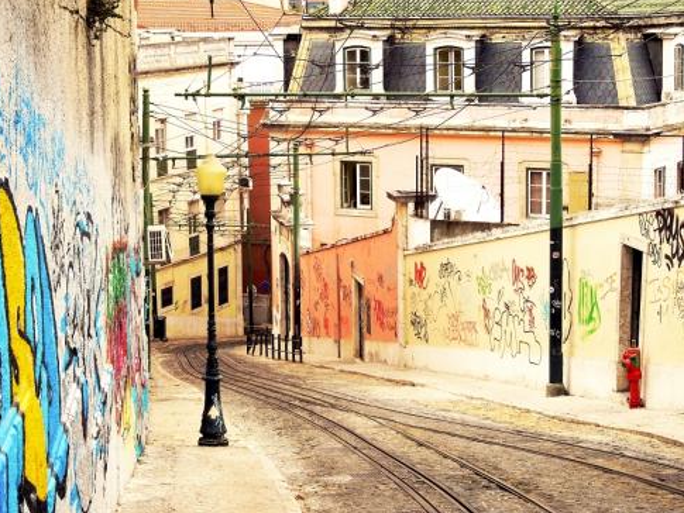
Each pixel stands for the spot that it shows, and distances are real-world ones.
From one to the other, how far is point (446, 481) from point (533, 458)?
176 cm

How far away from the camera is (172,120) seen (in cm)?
6085

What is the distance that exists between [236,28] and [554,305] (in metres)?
48.0

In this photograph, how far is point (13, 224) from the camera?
763cm

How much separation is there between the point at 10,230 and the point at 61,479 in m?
2.23

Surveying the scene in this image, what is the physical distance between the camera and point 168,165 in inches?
2389

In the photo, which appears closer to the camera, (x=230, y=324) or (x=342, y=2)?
(x=342, y=2)

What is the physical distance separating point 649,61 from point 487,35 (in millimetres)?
4856

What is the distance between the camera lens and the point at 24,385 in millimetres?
7879

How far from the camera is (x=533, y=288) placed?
28.7m

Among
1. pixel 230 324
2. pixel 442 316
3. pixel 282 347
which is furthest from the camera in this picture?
pixel 230 324

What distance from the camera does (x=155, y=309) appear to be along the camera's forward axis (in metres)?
60.7

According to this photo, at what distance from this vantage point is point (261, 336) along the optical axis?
59.7 m

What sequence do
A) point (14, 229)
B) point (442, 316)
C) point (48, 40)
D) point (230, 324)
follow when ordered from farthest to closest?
point (230, 324) → point (442, 316) → point (48, 40) → point (14, 229)

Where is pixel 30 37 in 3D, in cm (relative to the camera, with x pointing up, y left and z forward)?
(119, 170, 847)

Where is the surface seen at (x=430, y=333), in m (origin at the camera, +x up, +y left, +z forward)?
(-1.76, -2.04, 35.77)

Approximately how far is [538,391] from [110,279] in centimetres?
1524

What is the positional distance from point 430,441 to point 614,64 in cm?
2539

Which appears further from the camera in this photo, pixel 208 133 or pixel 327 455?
pixel 208 133

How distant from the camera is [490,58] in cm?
4583

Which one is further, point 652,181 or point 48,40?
point 652,181

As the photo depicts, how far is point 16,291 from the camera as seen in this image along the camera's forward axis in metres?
7.65

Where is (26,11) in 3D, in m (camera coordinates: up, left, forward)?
(1.31, 1.69, 8.32)
